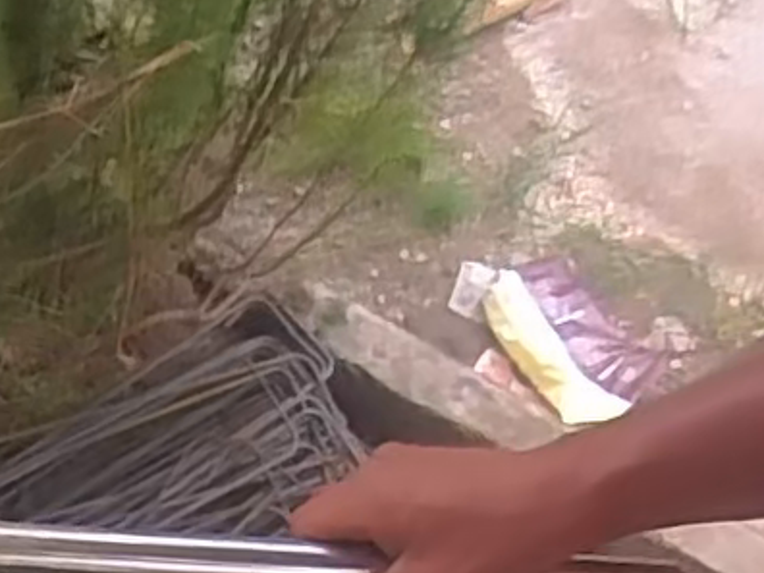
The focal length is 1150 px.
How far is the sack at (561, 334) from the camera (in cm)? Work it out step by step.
Opposite edges: (494, 279), (630, 407)
Physical size ≈ 26.8 cm
Size in pixels = √((630 - 494)² + (407 - 279)²) = 187 px
Depth = focal length × physical size / size in pixels = 1150 × 26.8 / 187 = 164.8 cm
